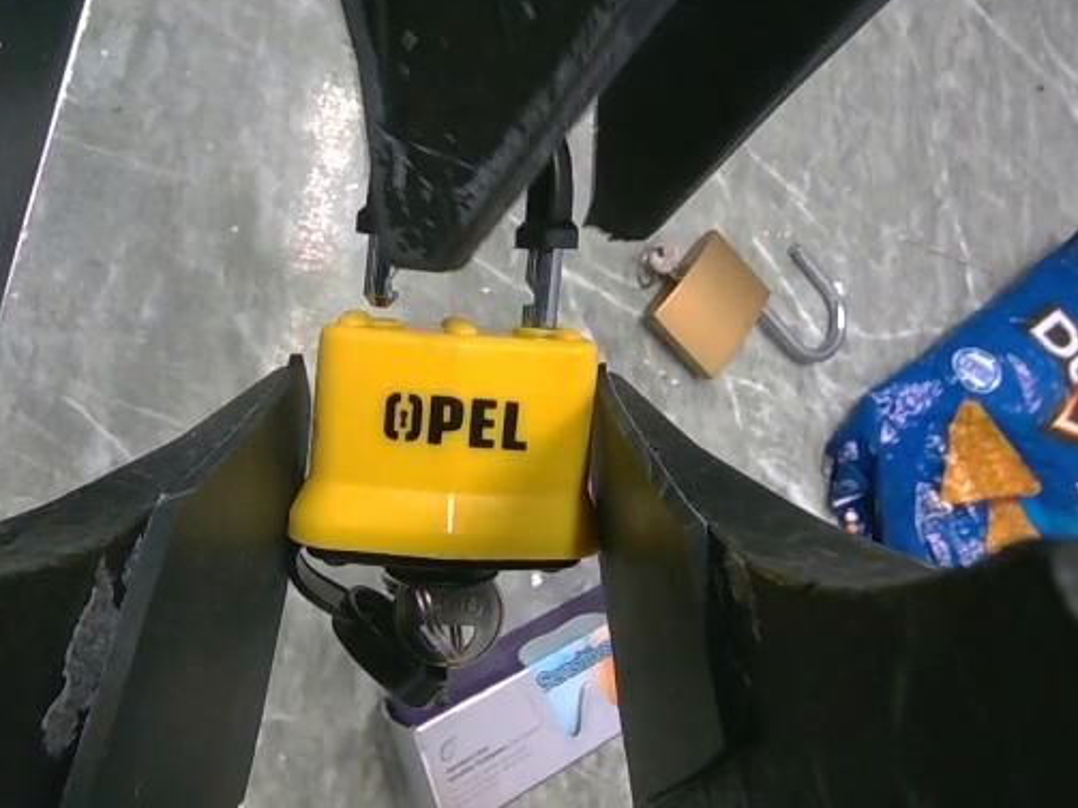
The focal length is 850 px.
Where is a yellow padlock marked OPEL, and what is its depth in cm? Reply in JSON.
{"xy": [448, 455], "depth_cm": 12.7}
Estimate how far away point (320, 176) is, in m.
0.393
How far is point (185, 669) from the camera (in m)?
0.089
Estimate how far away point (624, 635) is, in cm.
11.2
